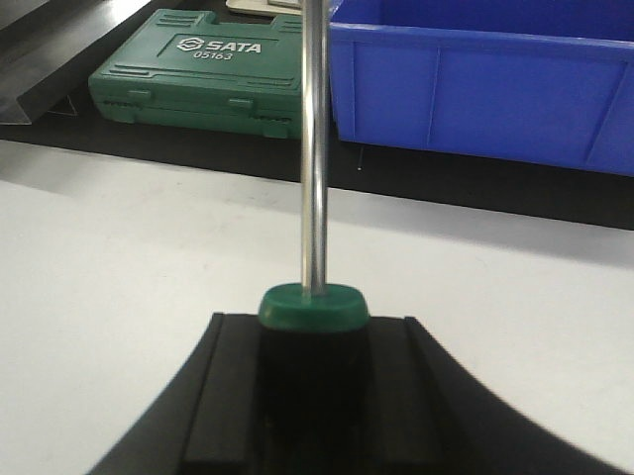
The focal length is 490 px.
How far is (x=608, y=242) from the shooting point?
1.954 ft

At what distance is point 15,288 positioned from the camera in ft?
1.972

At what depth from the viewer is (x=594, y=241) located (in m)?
0.598

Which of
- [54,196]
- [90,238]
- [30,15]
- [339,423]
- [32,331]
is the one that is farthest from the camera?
[30,15]

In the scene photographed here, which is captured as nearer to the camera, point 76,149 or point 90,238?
point 90,238

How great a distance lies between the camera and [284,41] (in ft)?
2.557

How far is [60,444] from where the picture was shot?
0.460 m

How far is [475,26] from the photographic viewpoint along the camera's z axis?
83.9 centimetres

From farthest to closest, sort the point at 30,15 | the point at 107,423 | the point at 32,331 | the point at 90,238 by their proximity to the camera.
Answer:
the point at 30,15
the point at 90,238
the point at 32,331
the point at 107,423

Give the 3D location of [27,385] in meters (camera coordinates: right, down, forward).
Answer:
(-0.296, 0.169, 0.506)

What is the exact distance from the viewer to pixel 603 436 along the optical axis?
1.437 feet

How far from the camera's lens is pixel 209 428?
75 millimetres

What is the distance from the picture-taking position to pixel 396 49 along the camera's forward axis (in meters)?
0.578

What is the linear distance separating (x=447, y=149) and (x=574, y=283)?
0.227 metres

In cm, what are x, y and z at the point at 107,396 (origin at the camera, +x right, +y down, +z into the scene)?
(-20.8, 17.5, 49.3)

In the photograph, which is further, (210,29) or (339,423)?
(210,29)

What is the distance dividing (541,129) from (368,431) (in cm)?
60.0

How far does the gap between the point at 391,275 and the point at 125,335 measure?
1.009 ft

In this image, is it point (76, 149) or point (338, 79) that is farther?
point (76, 149)

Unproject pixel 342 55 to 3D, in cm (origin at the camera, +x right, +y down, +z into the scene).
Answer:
(3.1, -20.3, 60.7)

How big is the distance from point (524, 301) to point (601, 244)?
0.137 metres

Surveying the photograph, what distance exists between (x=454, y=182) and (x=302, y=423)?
0.592 metres

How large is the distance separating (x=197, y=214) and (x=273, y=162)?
134mm
